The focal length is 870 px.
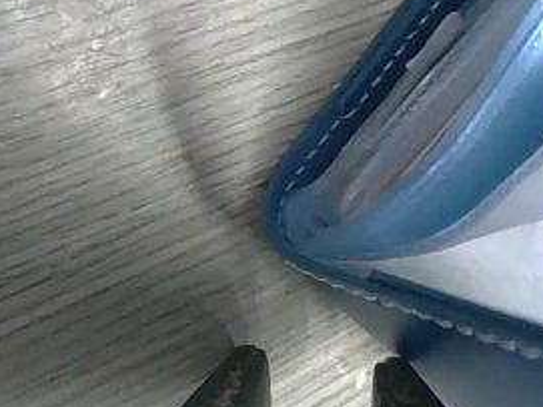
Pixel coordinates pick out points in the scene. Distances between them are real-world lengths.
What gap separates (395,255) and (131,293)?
0.039 metres

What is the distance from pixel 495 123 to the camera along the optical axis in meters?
0.120

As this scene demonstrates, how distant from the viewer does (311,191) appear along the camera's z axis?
0.135m

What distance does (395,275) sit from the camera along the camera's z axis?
123 mm

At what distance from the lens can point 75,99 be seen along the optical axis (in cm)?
11.0

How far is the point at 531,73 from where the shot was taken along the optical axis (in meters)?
0.120

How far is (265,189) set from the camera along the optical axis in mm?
135

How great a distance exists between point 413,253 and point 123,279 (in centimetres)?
4.2

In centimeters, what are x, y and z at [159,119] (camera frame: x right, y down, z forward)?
(-1.5, -1.1, 11.8)

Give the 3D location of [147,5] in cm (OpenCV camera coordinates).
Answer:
(-1.5, -2.4, 11.0)

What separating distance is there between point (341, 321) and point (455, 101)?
0.179 feet

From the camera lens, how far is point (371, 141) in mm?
134

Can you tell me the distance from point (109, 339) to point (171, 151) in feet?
0.100

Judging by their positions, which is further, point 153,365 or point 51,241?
point 153,365

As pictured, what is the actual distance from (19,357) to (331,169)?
2.11 inches

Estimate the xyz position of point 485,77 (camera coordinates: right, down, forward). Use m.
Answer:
(0.030, -0.018, 0.121)

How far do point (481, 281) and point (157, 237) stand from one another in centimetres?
4.7

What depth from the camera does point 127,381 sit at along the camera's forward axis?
0.136 meters

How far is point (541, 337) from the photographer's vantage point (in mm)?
115
